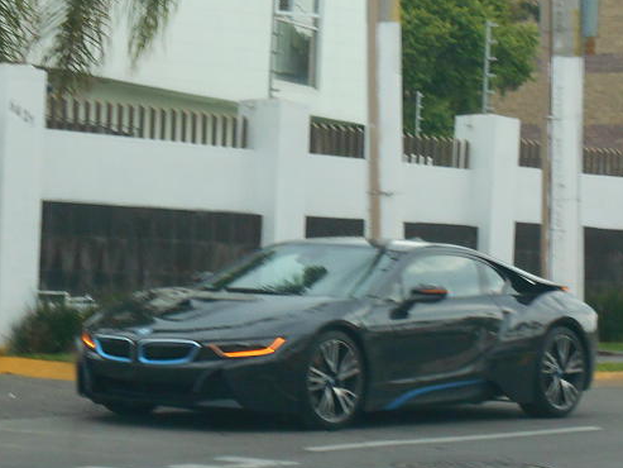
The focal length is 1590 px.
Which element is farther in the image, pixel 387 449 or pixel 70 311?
pixel 70 311

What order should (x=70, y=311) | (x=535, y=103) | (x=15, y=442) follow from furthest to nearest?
(x=535, y=103) → (x=70, y=311) → (x=15, y=442)

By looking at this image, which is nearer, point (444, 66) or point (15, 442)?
point (15, 442)

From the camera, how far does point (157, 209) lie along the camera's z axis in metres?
16.9

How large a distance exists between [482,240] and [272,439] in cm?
1044

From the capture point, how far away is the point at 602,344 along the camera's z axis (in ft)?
69.2

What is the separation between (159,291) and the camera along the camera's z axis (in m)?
11.9

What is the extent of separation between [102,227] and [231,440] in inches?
247

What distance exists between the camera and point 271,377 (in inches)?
421

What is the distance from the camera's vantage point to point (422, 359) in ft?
38.8

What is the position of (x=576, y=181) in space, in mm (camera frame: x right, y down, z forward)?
(3056, -604, 18283)

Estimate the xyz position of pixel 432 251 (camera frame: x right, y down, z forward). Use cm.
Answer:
(95, 13, 1239)

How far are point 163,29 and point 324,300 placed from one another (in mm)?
7159

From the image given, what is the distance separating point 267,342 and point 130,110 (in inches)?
253

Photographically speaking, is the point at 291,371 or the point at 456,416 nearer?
the point at 291,371

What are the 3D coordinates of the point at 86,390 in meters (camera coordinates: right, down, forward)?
(-1.59, 1.10, 11.25)

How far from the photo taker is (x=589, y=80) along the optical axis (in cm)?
5008

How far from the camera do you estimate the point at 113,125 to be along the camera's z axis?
16701 millimetres

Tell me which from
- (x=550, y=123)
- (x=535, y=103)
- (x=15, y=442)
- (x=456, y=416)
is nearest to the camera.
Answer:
(x=15, y=442)

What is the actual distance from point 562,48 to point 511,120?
8.93ft

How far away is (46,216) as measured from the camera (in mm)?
15923

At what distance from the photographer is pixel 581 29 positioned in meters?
18.1

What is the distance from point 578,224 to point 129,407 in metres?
7.87
